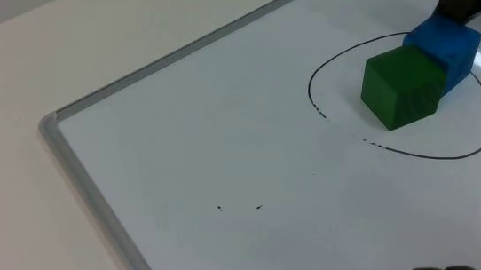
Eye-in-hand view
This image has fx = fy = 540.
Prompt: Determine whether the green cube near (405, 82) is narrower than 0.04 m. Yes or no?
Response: no

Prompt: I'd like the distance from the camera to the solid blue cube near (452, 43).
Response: about 0.486 m

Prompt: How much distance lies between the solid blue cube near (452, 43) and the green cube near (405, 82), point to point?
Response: about 0.063 m

